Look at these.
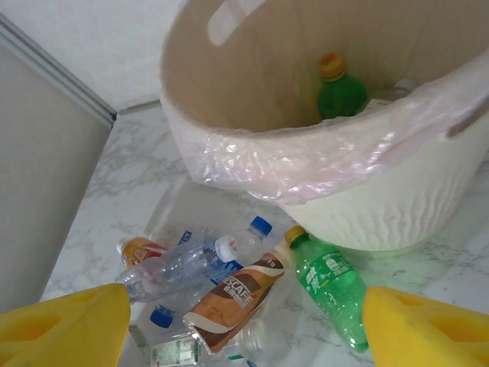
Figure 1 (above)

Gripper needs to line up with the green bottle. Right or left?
right

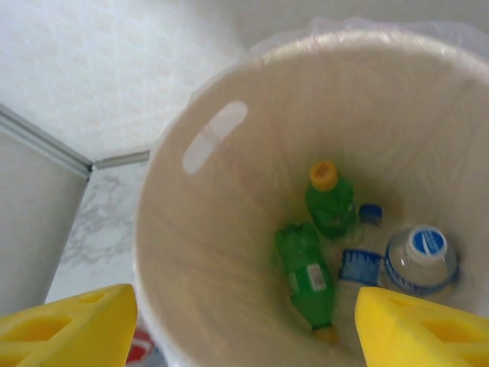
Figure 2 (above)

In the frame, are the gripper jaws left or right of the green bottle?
left

